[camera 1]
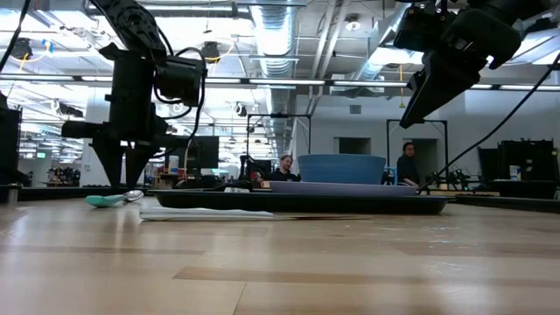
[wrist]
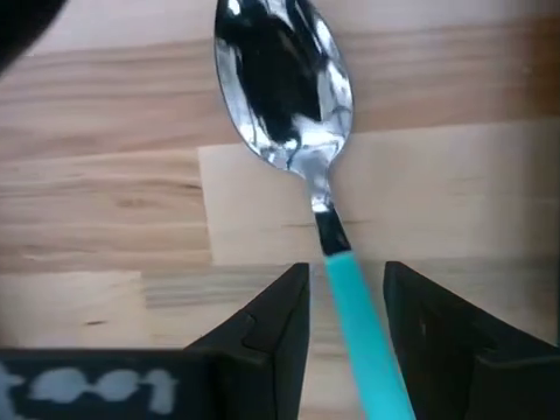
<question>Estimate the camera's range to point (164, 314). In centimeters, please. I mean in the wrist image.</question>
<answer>Somewhere near 16cm.</answer>
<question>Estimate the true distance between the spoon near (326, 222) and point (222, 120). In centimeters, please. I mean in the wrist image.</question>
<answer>5cm</answer>
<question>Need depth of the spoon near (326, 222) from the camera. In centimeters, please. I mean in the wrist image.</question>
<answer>12cm from the camera.</answer>
